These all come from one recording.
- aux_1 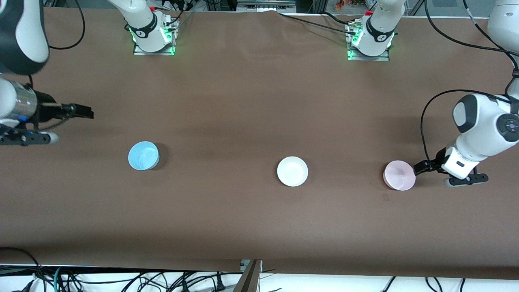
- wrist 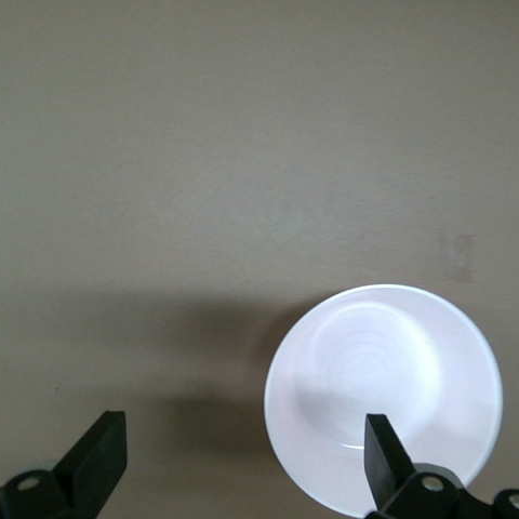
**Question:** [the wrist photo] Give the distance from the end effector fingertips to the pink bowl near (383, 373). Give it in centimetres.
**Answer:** Around 11.5 cm

